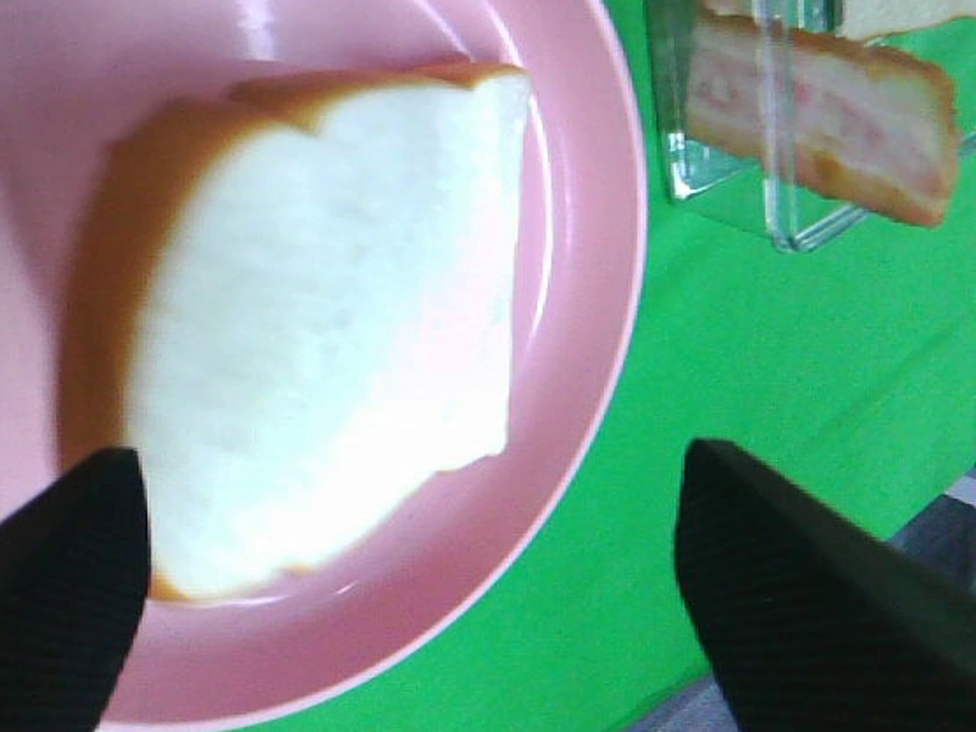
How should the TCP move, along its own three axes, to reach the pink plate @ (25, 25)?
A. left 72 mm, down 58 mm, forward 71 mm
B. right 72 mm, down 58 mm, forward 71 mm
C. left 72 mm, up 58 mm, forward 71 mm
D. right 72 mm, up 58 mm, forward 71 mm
C. left 72 mm, up 58 mm, forward 71 mm
